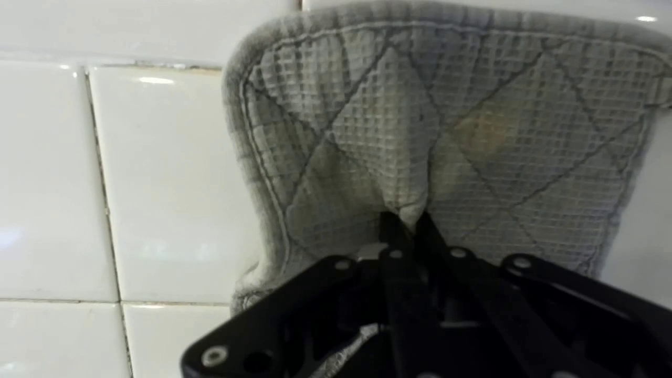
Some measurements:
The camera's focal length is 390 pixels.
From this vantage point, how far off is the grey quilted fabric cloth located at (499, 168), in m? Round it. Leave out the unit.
0.17
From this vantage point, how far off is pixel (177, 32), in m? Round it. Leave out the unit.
0.15
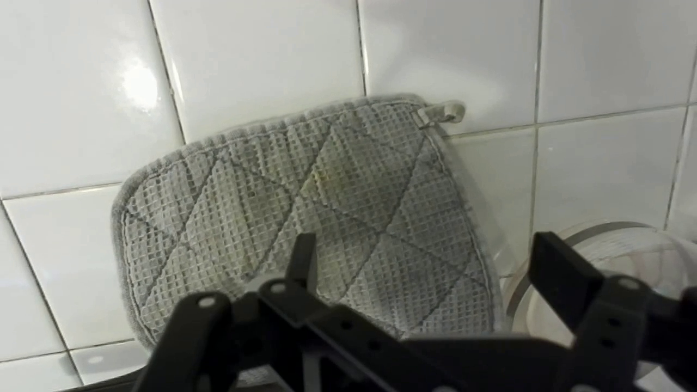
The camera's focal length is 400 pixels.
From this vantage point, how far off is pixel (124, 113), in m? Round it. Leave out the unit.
0.23
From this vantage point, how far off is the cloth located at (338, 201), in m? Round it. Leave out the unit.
0.21
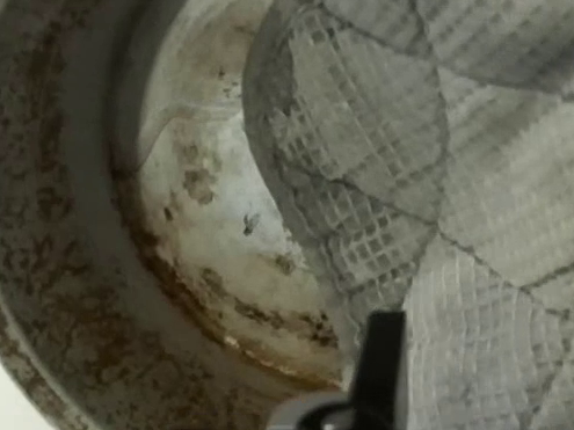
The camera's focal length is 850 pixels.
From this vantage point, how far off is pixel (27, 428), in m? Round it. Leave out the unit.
0.29
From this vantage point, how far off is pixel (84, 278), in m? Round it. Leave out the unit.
0.24
